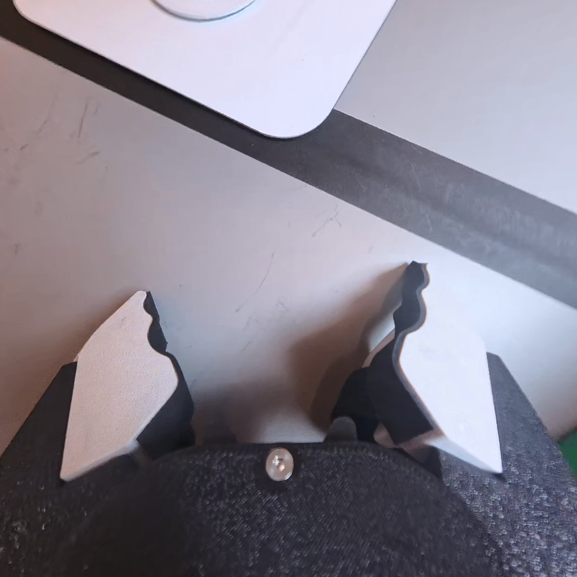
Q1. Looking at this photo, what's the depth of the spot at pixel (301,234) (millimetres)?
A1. ~134 mm

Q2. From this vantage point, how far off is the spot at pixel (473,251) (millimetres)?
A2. ~128 mm

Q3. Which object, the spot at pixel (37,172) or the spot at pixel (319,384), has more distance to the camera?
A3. the spot at pixel (37,172)

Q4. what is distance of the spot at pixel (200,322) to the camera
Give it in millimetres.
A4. ~132 mm

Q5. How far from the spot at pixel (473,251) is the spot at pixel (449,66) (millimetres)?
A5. ~110 mm

